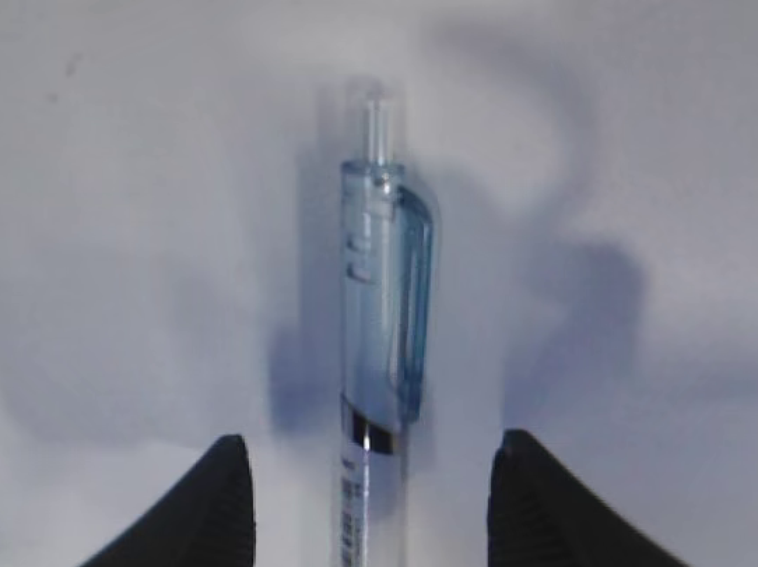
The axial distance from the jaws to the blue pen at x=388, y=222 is 1.2 cm.
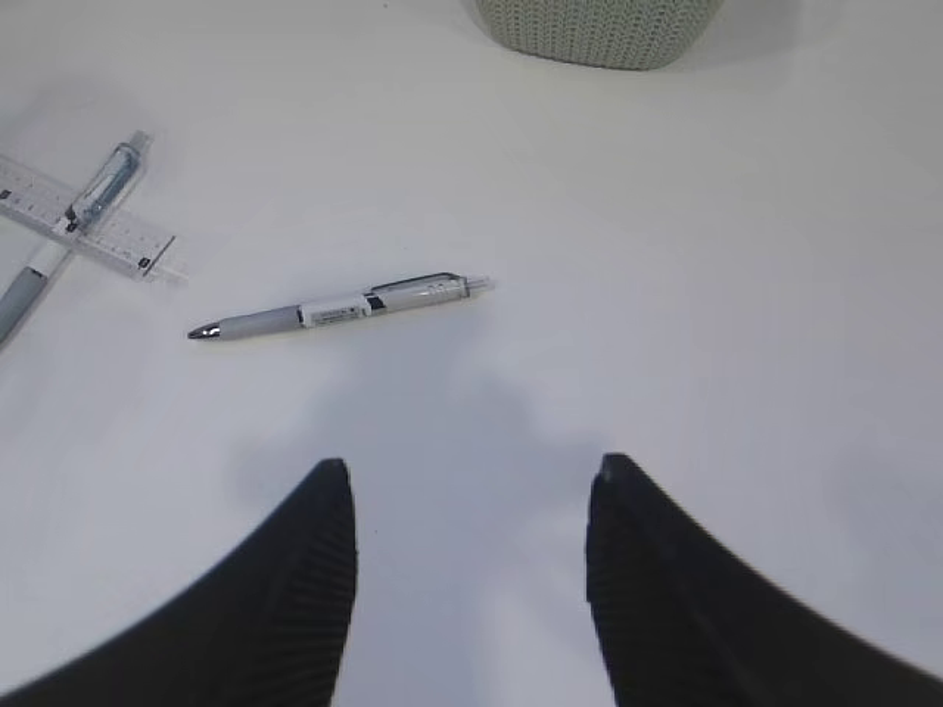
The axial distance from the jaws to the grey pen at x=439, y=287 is 23.5 cm.
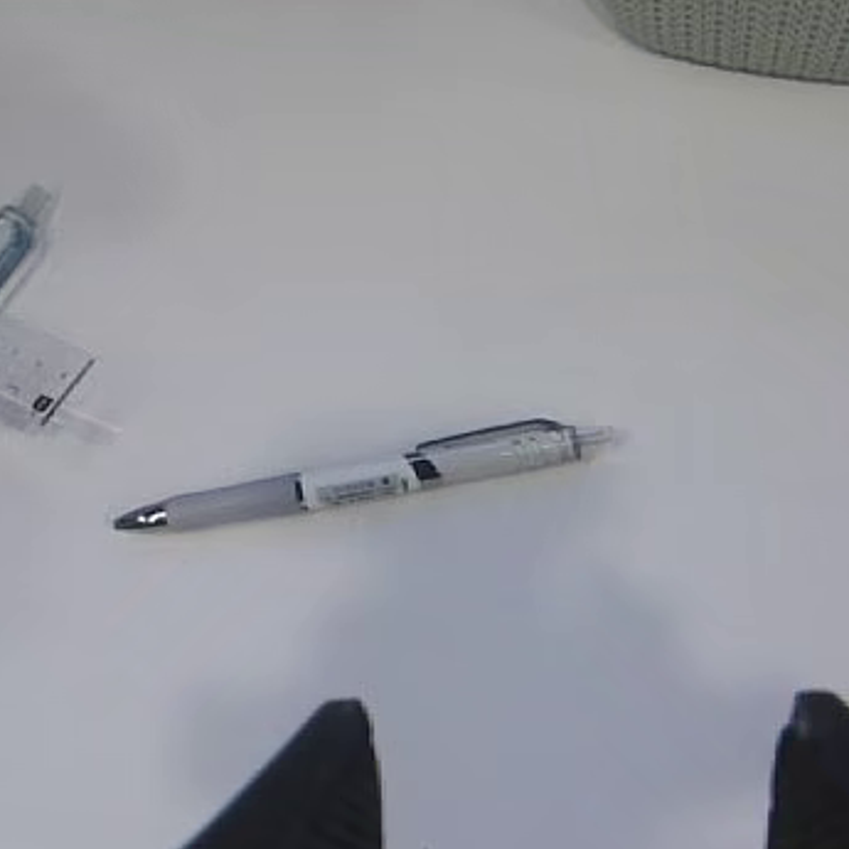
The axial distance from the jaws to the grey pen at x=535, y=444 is 23.4 cm.
